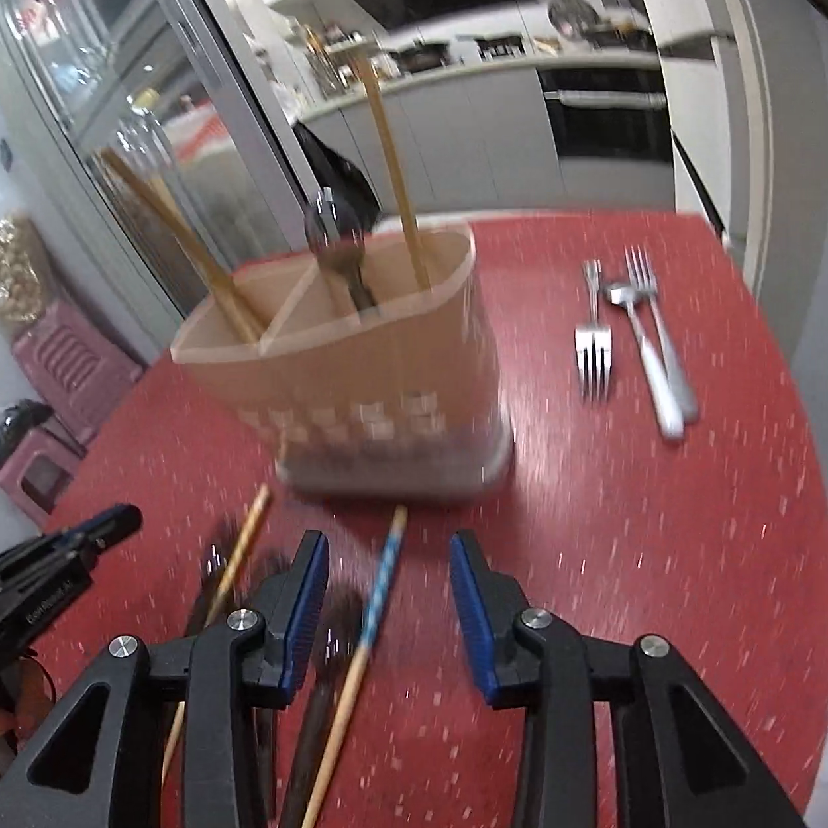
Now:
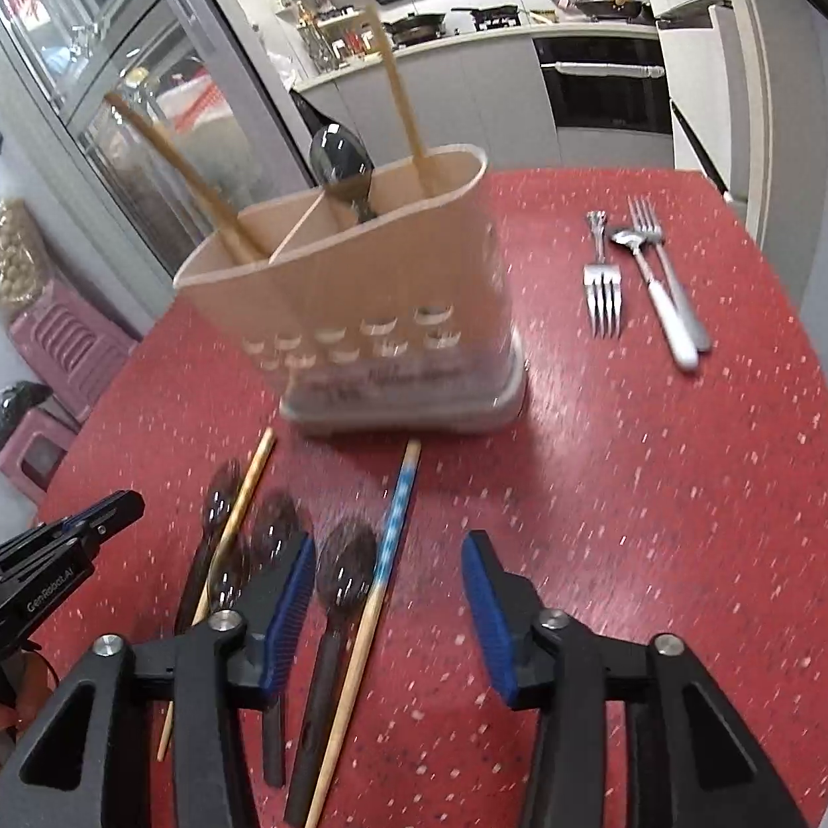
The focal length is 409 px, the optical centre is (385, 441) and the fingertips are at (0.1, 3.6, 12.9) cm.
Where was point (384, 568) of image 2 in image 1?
[369, 630]
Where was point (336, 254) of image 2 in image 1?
[327, 348]
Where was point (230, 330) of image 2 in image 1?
[226, 399]
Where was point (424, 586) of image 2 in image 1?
[407, 648]
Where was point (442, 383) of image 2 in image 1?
[429, 459]
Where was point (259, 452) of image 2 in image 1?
[255, 508]
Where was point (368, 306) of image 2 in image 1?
[358, 391]
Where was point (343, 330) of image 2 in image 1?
[333, 408]
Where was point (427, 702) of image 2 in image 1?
[406, 753]
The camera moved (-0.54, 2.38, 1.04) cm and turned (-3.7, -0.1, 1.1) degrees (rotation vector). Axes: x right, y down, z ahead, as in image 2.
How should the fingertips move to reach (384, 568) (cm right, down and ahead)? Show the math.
Match in image 1: (369, 630)
Lens distortion: too large to triangulate
Depth by eye ≈ 18.8 cm
Right of the camera ≈ -0.1 cm
Down from the camera ≈ 6.1 cm
Offset = (right, down, depth) - fingertips = (-0.1, 6.1, 18.8) - (0.1, 3.6, 12.9) = (-0.2, 2.5, 5.9) cm
Between the fingers? no
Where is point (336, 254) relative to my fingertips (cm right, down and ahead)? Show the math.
Match in image 1: (327, 348)
Lens distortion: too large to triangulate
Depth by eye ≈ 13.8 cm
Right of the camera ≈ -1.8 cm
Down from the camera ≈ -6.9 cm
Offset = (right, down, depth) - fingertips = (-1.8, -6.9, 13.8) - (0.1, 3.6, 12.9) = (-1.9, -10.5, 0.9) cm
Between the fingers? no
